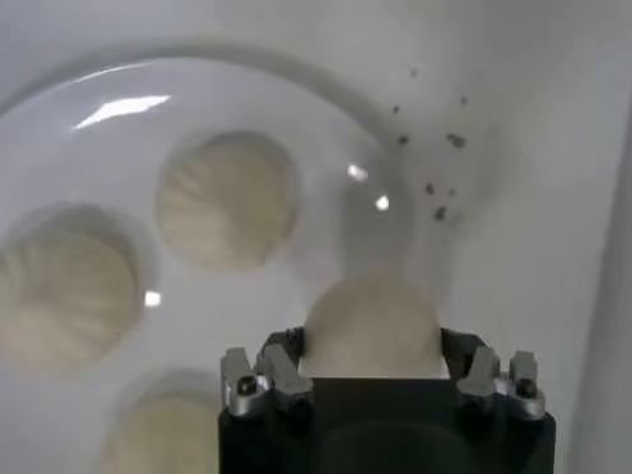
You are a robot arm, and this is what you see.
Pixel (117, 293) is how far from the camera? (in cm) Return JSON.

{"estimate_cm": 25.8}

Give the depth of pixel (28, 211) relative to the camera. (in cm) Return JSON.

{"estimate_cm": 26.1}

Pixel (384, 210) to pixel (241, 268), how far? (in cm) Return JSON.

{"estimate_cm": 10.3}

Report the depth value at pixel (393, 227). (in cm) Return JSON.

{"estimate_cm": 29.0}

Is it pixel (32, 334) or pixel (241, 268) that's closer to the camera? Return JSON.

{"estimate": "pixel (32, 334)"}

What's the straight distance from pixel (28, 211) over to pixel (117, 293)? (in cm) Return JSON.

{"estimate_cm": 7.0}

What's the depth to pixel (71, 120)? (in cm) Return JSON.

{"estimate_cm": 25.5}

